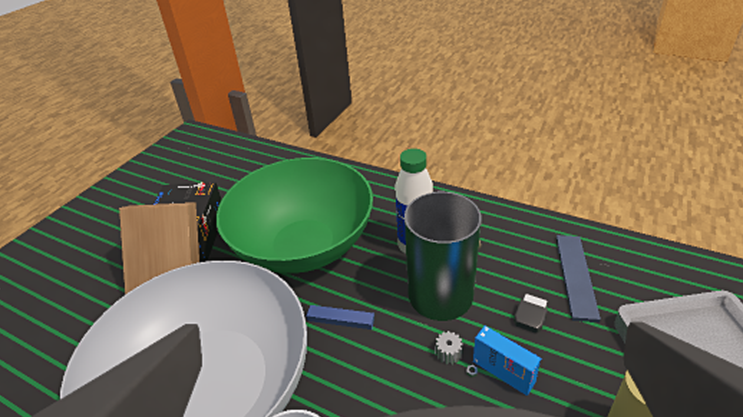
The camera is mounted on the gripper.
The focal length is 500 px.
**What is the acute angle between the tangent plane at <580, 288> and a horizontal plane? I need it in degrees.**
0°.

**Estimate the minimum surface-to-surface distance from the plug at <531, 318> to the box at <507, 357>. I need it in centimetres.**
5 centimeters.

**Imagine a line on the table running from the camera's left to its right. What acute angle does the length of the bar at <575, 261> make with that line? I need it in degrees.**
81°.

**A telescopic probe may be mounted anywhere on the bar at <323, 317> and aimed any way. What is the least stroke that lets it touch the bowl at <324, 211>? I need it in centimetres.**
4 centimeters.

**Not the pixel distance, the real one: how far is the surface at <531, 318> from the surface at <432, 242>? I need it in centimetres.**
15 centimeters.

